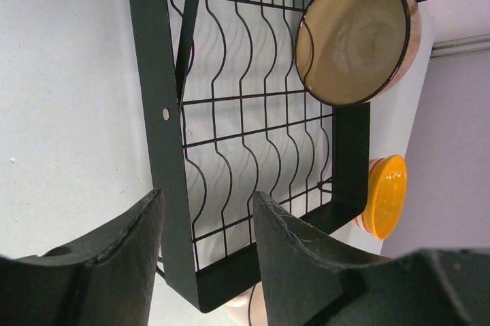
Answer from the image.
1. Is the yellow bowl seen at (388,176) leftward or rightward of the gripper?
Right
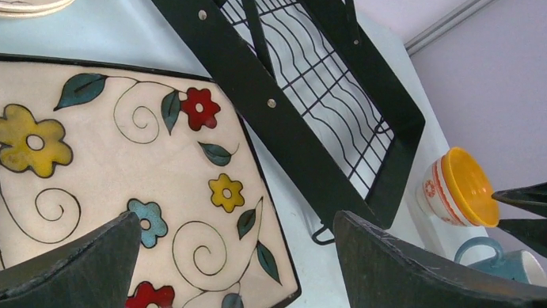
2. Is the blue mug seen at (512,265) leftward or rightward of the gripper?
Right
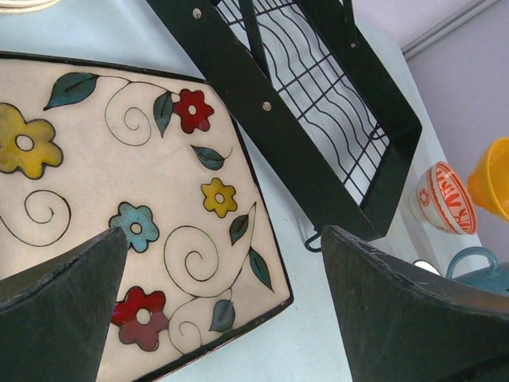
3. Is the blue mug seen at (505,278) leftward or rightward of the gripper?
Right
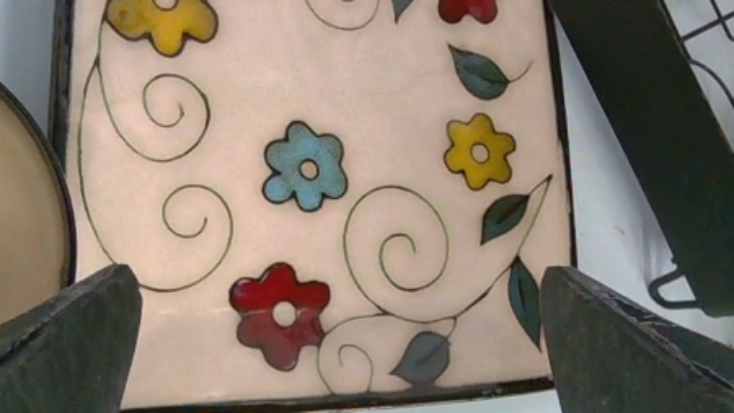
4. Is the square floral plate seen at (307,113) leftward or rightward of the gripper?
Left
